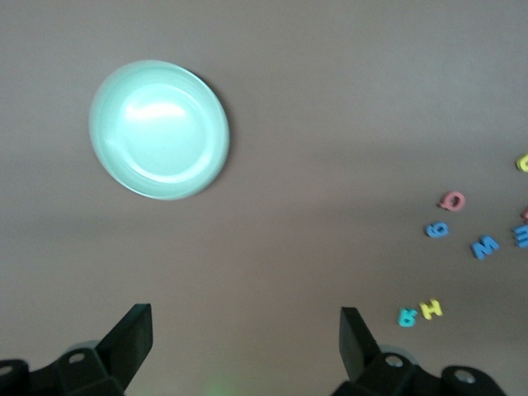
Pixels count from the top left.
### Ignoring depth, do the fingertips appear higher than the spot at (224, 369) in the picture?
yes

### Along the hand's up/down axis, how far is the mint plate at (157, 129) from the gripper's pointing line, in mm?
up 144 millimetres

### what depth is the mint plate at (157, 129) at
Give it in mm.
491 millimetres

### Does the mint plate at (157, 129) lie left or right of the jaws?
left

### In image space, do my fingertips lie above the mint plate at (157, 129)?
no

